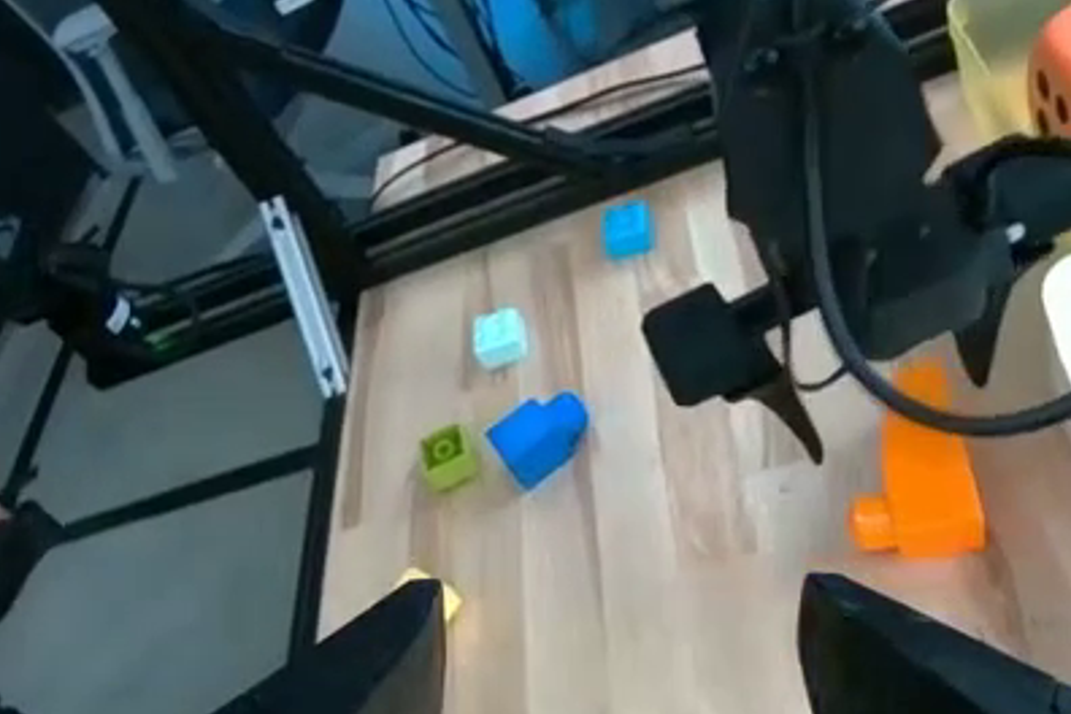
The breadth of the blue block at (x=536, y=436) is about 0.06m.
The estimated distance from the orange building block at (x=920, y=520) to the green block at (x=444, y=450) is 0.29m.
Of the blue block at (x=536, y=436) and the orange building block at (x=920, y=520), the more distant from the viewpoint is the blue block.
